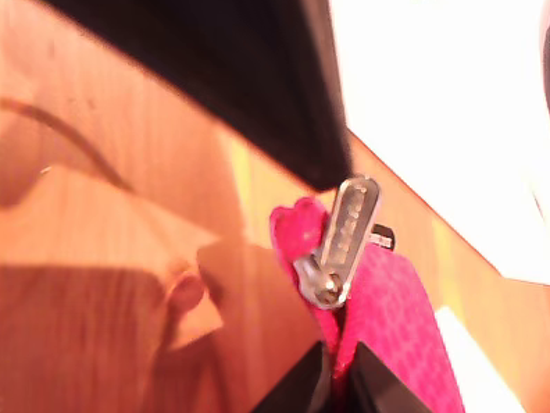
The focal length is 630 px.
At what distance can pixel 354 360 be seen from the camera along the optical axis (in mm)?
117

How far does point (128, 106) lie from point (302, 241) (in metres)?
0.16

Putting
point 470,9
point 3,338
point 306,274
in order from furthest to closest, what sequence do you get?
point 470,9 → point 3,338 → point 306,274

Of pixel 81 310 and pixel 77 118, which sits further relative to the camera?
pixel 77 118

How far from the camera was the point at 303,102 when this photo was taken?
0.398ft

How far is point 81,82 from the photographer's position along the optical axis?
0.26m

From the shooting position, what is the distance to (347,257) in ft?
0.41

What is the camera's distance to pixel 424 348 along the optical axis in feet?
0.47

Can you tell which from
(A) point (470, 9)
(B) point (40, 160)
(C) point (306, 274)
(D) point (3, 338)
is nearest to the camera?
(C) point (306, 274)

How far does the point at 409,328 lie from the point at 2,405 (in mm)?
143

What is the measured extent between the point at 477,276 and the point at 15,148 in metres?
0.20

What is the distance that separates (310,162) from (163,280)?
0.13 meters

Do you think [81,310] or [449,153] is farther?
[449,153]

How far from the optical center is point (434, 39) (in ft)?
1.06

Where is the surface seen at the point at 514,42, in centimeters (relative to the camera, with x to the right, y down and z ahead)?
(13.2, -9.0, 34.0)

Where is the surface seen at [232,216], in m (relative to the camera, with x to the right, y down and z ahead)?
(-0.017, 0.004, 0.259)

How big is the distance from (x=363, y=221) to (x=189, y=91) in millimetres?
42

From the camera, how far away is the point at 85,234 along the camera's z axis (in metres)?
0.24

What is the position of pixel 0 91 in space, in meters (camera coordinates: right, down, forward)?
(-0.103, -0.043, 0.251)

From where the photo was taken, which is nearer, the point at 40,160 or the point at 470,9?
the point at 40,160

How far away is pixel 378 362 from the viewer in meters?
0.12

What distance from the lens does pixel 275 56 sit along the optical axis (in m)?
0.12

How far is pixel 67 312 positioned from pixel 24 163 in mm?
59
